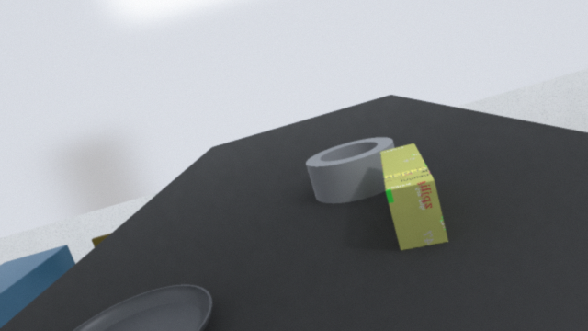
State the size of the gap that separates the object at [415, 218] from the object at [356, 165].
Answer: 2.2 centimeters
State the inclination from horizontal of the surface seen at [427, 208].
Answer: 90 deg
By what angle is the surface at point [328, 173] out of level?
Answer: 90 deg
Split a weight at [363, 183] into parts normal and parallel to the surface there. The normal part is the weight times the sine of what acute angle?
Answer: 0 deg
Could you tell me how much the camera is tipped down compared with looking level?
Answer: 12 deg
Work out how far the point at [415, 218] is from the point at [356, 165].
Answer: 15.7 centimeters
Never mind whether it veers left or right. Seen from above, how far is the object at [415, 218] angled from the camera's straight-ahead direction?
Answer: 13 deg
